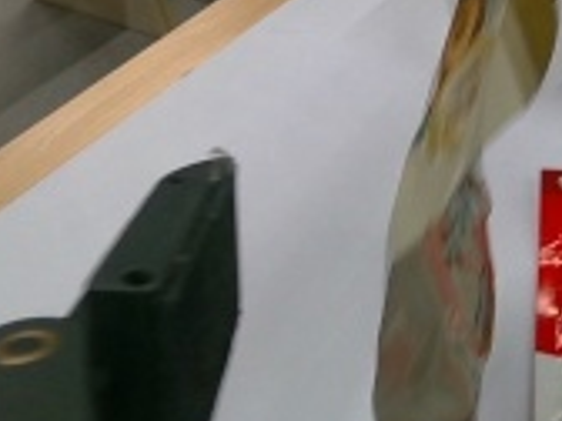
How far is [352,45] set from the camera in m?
0.51

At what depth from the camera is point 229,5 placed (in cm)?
62.6

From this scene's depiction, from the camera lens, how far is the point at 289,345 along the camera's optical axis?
0.34m

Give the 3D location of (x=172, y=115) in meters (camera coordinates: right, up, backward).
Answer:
(-0.071, 0.064, -0.485)

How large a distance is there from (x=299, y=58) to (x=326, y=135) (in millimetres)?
91

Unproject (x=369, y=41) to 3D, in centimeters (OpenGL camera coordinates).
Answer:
(6.3, 11.9, -50.3)

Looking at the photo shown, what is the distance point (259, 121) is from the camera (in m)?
0.46

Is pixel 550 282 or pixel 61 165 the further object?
pixel 61 165

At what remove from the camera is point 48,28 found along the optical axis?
77.04 inches

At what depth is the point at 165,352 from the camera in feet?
0.24

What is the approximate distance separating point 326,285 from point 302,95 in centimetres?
16.2

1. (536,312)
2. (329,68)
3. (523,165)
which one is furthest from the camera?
(329,68)

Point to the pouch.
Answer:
[453,255]

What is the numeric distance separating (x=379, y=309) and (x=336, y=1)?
298 millimetres

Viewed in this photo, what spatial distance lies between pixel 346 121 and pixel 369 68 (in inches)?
2.26

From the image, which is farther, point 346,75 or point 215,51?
point 215,51

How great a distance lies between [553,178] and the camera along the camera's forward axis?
35.3 centimetres

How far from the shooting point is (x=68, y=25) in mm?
1947
